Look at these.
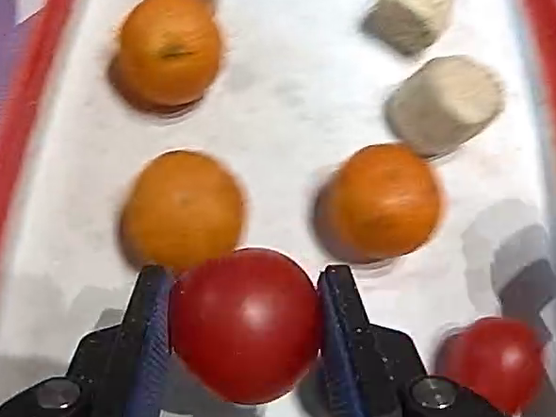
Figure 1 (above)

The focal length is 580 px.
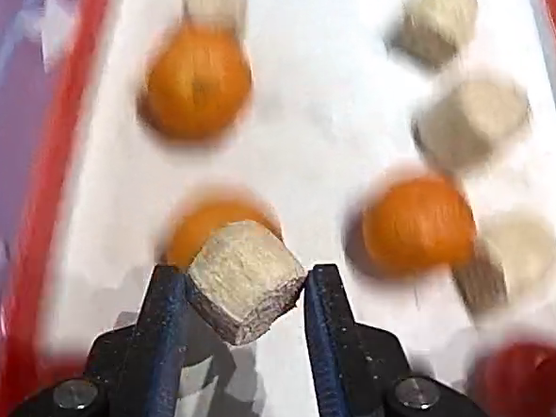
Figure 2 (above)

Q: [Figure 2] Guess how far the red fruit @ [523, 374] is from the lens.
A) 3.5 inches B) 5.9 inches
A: B) 5.9 inches
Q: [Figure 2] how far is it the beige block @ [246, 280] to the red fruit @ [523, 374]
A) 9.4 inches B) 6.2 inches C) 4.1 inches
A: C) 4.1 inches
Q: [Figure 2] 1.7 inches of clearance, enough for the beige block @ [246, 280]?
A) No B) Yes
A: B) Yes
